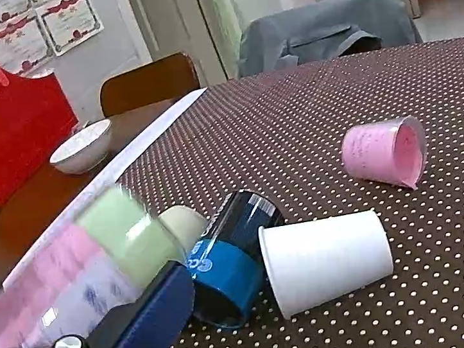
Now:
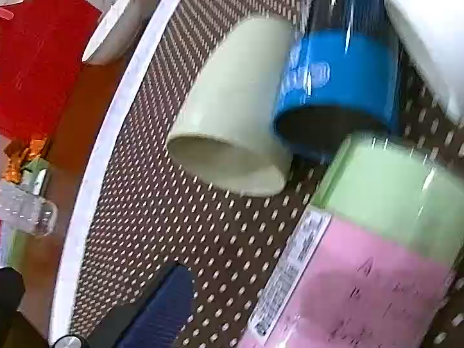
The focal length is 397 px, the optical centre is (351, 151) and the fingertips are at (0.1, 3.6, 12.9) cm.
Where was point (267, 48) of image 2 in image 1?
[184, 233]
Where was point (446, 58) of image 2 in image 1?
[278, 285]
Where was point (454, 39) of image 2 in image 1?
[287, 273]
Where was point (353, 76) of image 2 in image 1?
[228, 274]
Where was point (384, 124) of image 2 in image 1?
[240, 313]
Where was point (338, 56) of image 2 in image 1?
[221, 258]
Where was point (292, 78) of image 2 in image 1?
[189, 261]
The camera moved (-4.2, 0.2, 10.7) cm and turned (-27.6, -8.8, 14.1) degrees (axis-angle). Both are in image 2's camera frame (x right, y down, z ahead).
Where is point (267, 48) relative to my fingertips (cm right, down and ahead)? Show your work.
Same point in image 1: (184, 233)
Lens distortion: too large to triangulate
Depth ≈ 23.5 cm
Right of the camera ≈ -5.2 cm
Down from the camera ≈ -6.4 cm
From the fingertips = (right, down, depth) − fingertips = (-5.2, -6.4, 23.5) − (0.1, 3.6, 12.9) = (-5.3, -10.0, 10.6) cm
Between the fingers? no
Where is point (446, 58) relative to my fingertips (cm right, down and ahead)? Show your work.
Same point in image 1: (278, 285)
Lens distortion: too large to triangulate
Depth ≈ 15.7 cm
Right of the camera ≈ 3.9 cm
Down from the camera ≈ -3.8 cm
From the fingertips = (right, down, depth) − fingertips = (3.9, -3.8, 15.7) − (0.1, 3.6, 12.9) = (3.8, -7.4, 2.8) cm
Between the fingers? no
